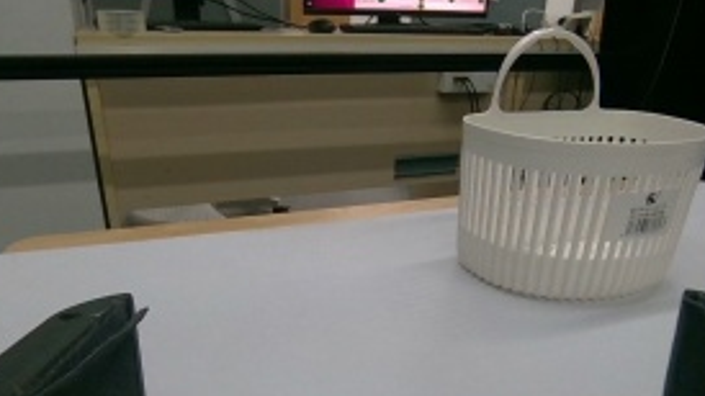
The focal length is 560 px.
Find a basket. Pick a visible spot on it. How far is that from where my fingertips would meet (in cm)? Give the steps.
Where the fingertips would meet: pixel (394, 312), depth ≈ 11.2 cm
Basket: pixel (580, 204), depth ≈ 31.7 cm
Ahead = object depth - fingertip depth = 31.7 - 11.2 = 20.5 cm
Right of the fingertips ≈ 12.6 cm
Down from the fingertips ≈ -4.9 cm
Total distance = √(ahead² + right² + down²) = √(20.5² + 12.6² + (-4.9)²) = 24.6 cm
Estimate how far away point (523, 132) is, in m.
0.396
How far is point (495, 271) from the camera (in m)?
0.360
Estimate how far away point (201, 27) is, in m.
1.531
